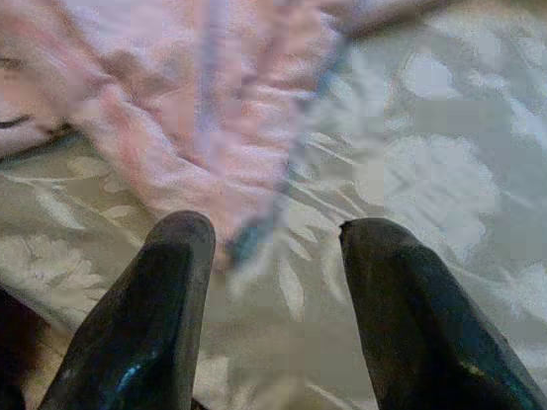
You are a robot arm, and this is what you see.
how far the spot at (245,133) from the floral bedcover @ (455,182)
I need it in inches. A string stretched from the spot at (245,133) to the floral bedcover @ (455,182) would measure 5.5 inches.
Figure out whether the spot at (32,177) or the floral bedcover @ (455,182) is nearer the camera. Comparing how far the floral bedcover @ (455,182) and the spot at (32,177) are from the camera, the nearer is the spot at (32,177).
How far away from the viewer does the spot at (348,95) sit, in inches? The spot at (348,95) has a depth from the camera of 10.6 inches.
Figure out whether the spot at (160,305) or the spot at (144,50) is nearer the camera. Of the spot at (144,50) and the spot at (160,305), the one in front from the camera's view is the spot at (160,305).
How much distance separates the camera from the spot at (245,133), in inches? Relative to the camera, the spot at (245,133) sits at a depth of 8.9 inches.
